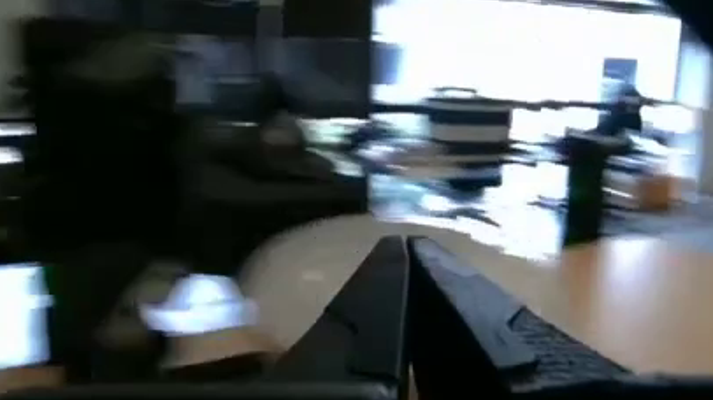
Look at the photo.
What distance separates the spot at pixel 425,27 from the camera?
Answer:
Depth: 3492 millimetres.
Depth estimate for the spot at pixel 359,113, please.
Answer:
3421 millimetres from the camera.
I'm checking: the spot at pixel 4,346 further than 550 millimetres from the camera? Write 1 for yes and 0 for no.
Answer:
1
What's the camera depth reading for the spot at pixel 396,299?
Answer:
Roughly 78 millimetres from the viewpoint.
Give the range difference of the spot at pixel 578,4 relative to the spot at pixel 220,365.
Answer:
3093 millimetres.
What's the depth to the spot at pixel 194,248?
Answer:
The depth is 244 millimetres.
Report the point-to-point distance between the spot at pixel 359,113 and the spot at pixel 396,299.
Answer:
Estimated: 3386 millimetres.
